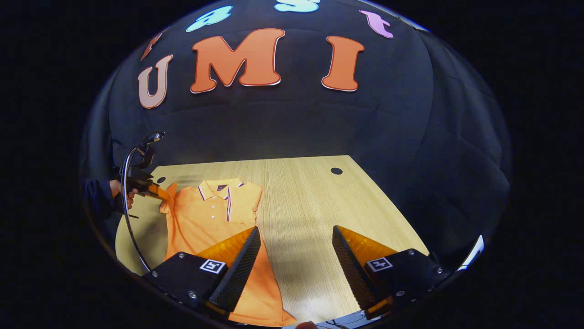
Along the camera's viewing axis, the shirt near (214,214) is 14.4 in out.
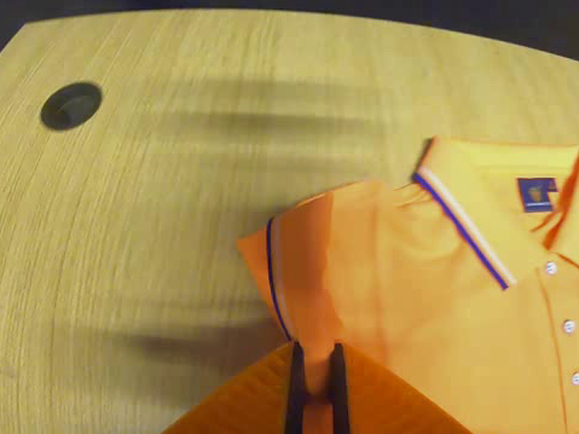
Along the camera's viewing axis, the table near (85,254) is 8.9 in out.
